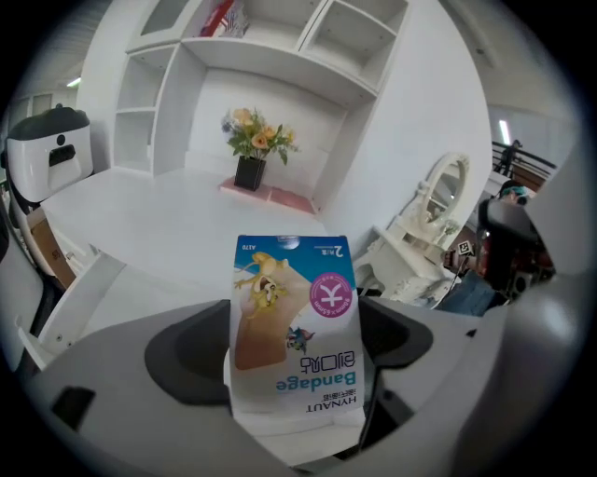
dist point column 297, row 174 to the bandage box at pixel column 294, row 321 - 68.5 centimetres
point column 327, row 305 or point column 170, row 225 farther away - Point column 170, row 225
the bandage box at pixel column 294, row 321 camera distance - 8.2 centimetres
